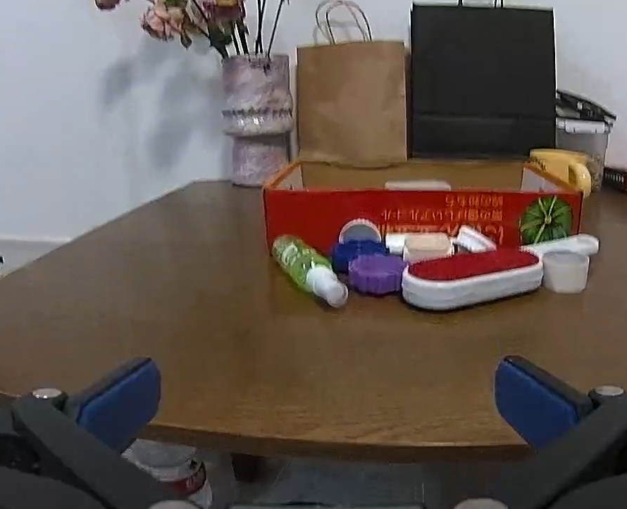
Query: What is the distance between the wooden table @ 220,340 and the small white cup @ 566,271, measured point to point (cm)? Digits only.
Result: 29.0
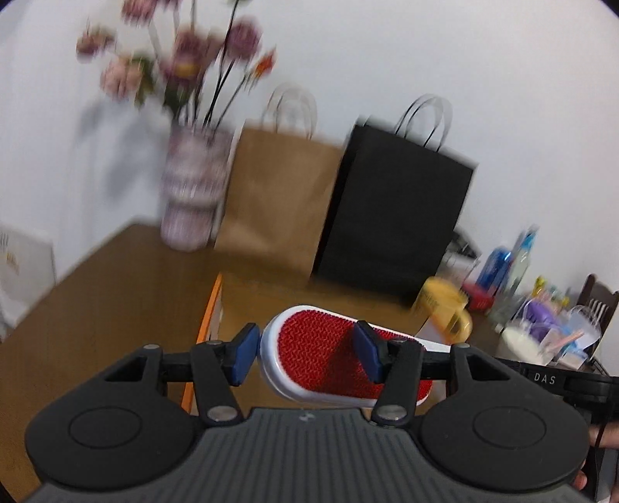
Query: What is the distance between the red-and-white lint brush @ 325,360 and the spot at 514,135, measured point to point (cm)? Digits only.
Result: 76.8
